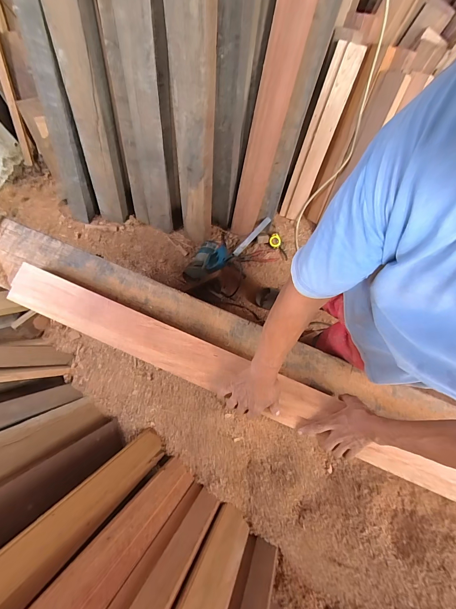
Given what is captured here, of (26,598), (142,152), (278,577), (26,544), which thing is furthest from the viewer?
(142,152)

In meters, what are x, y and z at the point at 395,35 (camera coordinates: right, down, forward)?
(0.626, -1.002, 1.069)

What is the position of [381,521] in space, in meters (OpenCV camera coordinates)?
(0.414, 0.587, 0.774)

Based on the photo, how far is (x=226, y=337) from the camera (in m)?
0.759

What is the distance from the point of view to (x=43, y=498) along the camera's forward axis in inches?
27.32

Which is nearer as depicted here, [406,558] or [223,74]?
[406,558]

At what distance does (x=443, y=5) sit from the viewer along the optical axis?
3.410ft

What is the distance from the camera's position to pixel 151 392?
1.027 m

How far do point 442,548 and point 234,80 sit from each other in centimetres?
138.8

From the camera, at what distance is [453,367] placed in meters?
0.315

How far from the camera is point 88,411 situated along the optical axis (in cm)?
100.1

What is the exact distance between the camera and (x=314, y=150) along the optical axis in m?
1.239

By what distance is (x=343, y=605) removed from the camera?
0.760 meters

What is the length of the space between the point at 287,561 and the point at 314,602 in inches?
4.17

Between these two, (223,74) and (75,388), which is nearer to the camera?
(223,74)

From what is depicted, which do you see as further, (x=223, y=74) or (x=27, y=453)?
(x=223, y=74)

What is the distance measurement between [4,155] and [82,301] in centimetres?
124.4

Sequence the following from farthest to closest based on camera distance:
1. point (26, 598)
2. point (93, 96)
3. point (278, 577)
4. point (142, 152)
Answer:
1. point (142, 152)
2. point (93, 96)
3. point (278, 577)
4. point (26, 598)

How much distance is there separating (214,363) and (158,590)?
0.476 m

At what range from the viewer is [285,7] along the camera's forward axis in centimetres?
84.8

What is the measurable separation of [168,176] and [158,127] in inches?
8.09

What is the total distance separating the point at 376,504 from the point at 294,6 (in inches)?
56.95

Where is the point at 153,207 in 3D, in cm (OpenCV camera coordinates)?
(-33.3, -43.6, 128.3)
